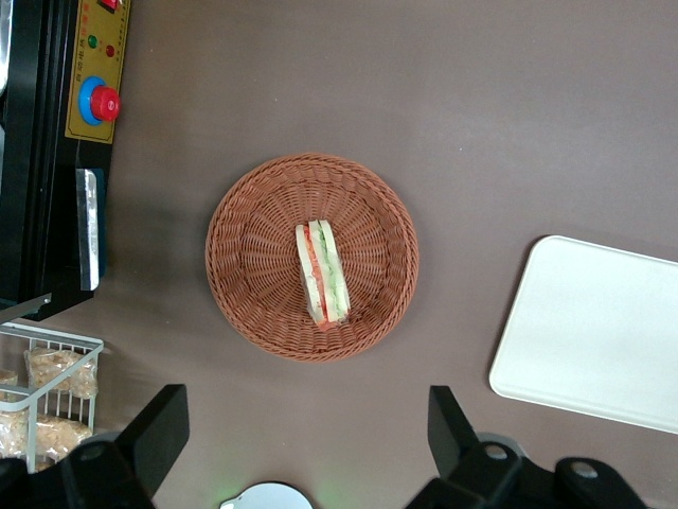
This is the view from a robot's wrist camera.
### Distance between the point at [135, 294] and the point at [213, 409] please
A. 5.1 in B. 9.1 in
B

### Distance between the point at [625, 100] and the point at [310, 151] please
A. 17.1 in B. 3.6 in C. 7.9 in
A

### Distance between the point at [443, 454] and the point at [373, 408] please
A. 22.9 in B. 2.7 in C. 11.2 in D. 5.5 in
A

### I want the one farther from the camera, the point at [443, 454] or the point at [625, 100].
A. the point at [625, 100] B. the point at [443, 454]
A

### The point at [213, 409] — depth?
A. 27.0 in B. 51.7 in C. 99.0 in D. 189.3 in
A

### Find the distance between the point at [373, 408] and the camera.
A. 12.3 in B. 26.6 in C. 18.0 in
B

